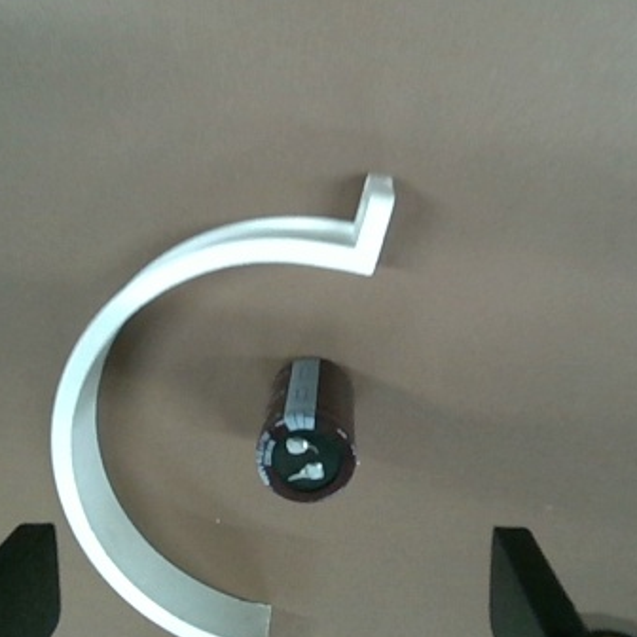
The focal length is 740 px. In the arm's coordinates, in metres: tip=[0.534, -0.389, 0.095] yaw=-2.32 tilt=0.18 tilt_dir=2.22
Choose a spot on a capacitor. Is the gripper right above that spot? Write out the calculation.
Capacitor: at (304, 452)
Where the gripper would land: (290, 455)
Error right in the image ≈ 0.004 m
Error up in the image ≈ 0.001 m
Image right, in the arm's axes = (cos(yaw), sin(yaw)) = (cos(-2.32), sin(-2.32)) = (-0.681, -0.732)
Image up, in the arm's axes = (-sin(yaw), cos(yaw)) = (0.732, -0.681)
Move = error right × image right + error up × image up = 0.004 × (-0.681, -0.732) + 0.001 × (0.732, -0.681) = (-0.002, -0.004) m
Target = tip + move = (0.534, -0.389) + (-0.002, -0.004) = (0.532, -0.393) m
Length of the move = √((-0.002)² + (-0.004)²) = 0.004 m
Lined up (within 0.02 m)? 0.004 < 0.02, so yes
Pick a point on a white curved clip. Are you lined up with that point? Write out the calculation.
White curved clip: at (228, 624)
Where the gripper would land: (290, 455)
Error right in the image ≈ -0.029 m
Error up in the image ≈ -0.087 m
Image right, in the arm's axes = (cos(yaw), sin(yaw)) = (cos(-2.32), sin(-2.32)) = (-0.681, -0.732)
Image up, in the arm's axes = (-sin(yaw), cos(yaw)) = (0.732, -0.681)
Move = error right × image right + error up × image up = -0.029 × (-0.681, -0.732) + (-0.087) × (0.732, -0.681) = (-0.044, 0.080) m
Target = tip + move = (0.534, -0.389) + (-0.044, 0.080) = (0.490, -0.309) m
Length of the move = √((-0.044)² + 0.080²) = 0.091 m
Lined up (within 0.02 m)? 0.091 ≥ 0.02, so no
